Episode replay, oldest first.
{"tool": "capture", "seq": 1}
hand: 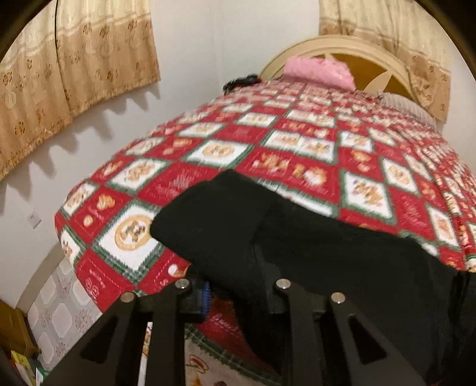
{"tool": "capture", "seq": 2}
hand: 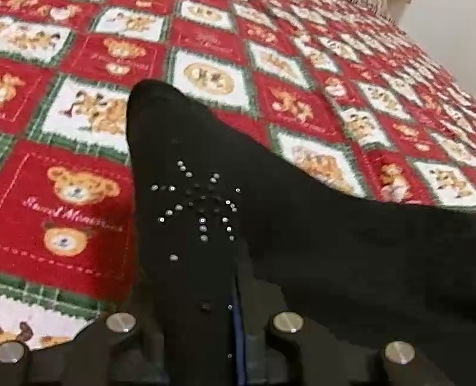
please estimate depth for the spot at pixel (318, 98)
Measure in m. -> The spot at pixel (318, 98) sits about 0.415 m away.
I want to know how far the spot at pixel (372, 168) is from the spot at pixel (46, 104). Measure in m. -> The distance is about 0.294 m.
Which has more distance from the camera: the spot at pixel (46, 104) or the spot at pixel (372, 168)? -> the spot at pixel (372, 168)
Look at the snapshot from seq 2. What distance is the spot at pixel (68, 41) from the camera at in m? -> I'd say 0.311 m.
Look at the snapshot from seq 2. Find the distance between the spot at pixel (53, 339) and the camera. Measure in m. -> The spot at pixel (53, 339) sits about 0.133 m away.
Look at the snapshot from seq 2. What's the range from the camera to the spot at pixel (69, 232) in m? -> Roughly 0.173 m from the viewpoint.
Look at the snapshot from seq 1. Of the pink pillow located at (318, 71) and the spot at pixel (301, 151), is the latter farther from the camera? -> no
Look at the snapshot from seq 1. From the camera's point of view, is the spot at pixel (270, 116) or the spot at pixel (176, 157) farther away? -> Probably the spot at pixel (270, 116).
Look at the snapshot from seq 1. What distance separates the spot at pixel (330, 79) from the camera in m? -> It's 0.943 m away.
